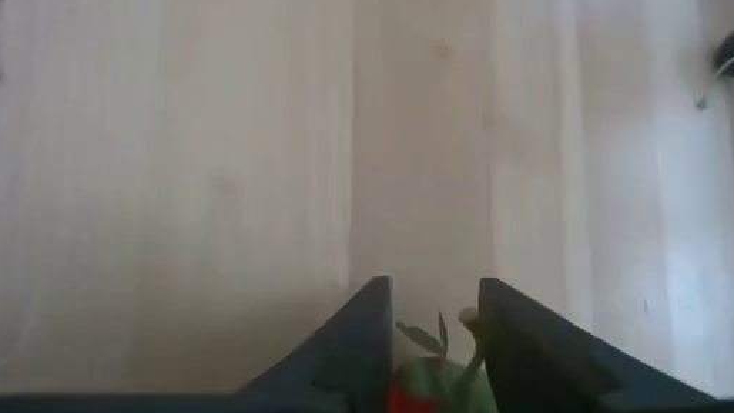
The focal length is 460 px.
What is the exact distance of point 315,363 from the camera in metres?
0.065

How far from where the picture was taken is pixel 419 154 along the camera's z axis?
0.133 m

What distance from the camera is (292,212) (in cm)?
11.3

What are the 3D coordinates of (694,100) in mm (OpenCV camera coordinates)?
(156, -50, 215)

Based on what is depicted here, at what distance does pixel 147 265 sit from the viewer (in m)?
0.096

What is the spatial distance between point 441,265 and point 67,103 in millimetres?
96

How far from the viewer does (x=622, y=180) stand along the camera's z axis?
0.587 feet

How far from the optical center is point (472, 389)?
0.375 feet

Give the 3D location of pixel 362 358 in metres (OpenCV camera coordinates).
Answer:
(-0.001, 0.025, 0.075)

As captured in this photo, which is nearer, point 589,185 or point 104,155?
point 104,155

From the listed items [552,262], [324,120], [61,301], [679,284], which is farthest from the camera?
[679,284]

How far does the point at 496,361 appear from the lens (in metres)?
0.085

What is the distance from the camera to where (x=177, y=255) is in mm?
99

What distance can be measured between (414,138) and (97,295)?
0.284ft

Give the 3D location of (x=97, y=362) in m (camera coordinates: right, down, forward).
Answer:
(-0.052, 0.030, 0.089)

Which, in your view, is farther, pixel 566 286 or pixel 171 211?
pixel 566 286

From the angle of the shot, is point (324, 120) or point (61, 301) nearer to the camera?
point (61, 301)

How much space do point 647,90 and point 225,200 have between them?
0.185 metres

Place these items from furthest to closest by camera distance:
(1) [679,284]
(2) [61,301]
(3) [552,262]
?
(1) [679,284] → (3) [552,262] → (2) [61,301]

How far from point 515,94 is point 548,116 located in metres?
0.016

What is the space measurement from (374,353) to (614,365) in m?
0.040

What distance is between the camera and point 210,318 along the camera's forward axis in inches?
3.94

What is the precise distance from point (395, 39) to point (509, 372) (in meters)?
0.097
